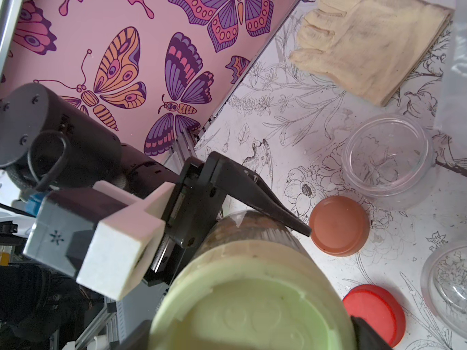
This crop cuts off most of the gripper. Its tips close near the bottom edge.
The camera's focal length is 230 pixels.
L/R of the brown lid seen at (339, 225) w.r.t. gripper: Right
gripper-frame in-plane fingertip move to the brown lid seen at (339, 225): 12.4 cm to the right, then 8.9 cm down
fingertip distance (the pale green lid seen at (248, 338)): 1.3 cm
